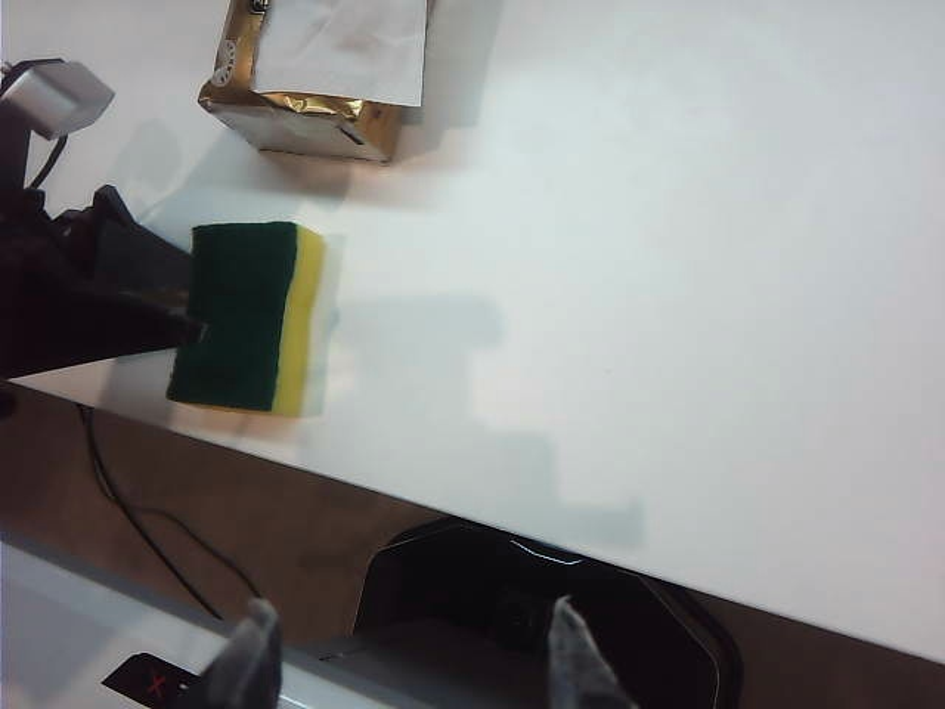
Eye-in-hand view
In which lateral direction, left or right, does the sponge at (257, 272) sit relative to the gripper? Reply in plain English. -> To reach the sponge at (257, 272), the hand has to go left.
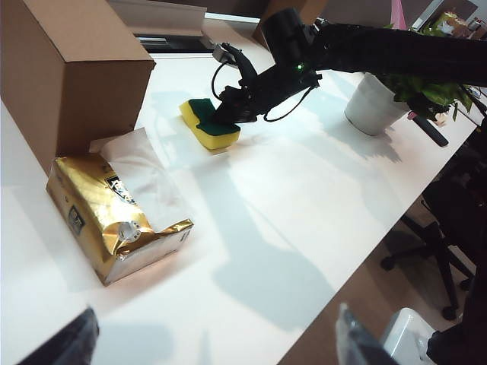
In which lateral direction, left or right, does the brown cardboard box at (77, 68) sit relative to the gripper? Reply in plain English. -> To reach the brown cardboard box at (77, 68), the hand has to go left.
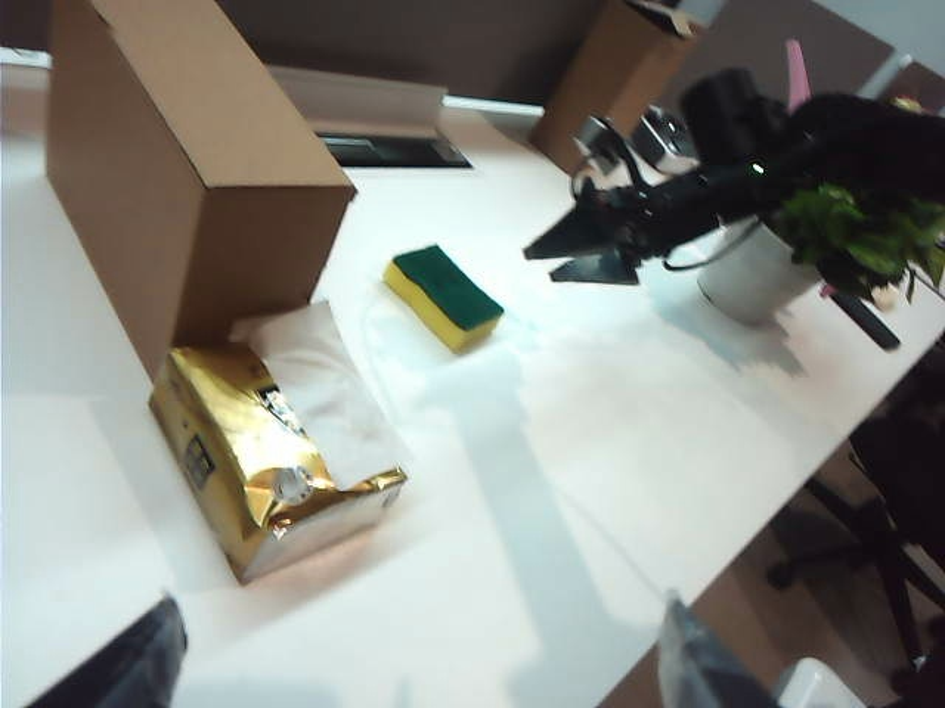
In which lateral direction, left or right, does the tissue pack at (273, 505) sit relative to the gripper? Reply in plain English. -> To reach the tissue pack at (273, 505), the hand has to go left.
